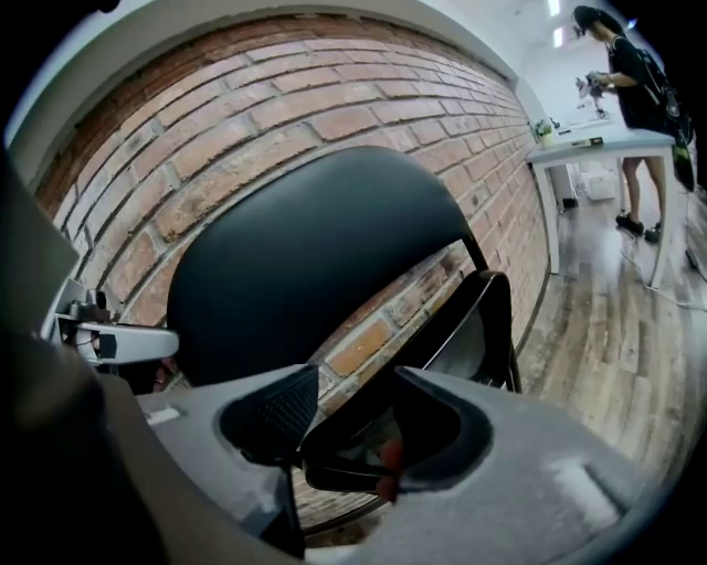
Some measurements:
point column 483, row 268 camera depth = 10.3 inches
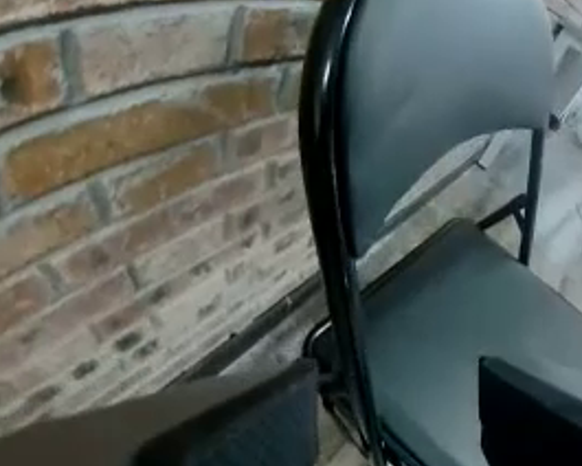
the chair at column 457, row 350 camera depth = 14.7 inches
